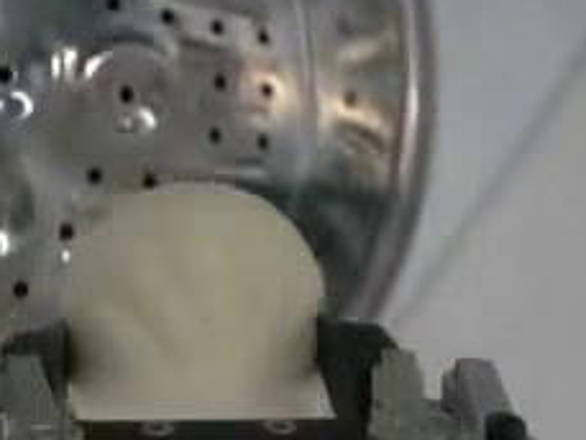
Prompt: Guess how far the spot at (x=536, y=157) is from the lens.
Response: The depth of the spot at (x=536, y=157) is 68.9 cm.

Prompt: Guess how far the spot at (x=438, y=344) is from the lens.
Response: The depth of the spot at (x=438, y=344) is 61.4 cm.

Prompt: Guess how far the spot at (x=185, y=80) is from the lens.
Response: The depth of the spot at (x=185, y=80) is 34.1 cm.

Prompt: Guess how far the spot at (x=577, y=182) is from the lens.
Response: The depth of the spot at (x=577, y=182) is 64.8 cm.

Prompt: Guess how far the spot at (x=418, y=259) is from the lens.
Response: The depth of the spot at (x=418, y=259) is 64.2 cm.

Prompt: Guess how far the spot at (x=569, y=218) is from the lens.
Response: The depth of the spot at (x=569, y=218) is 62.9 cm.

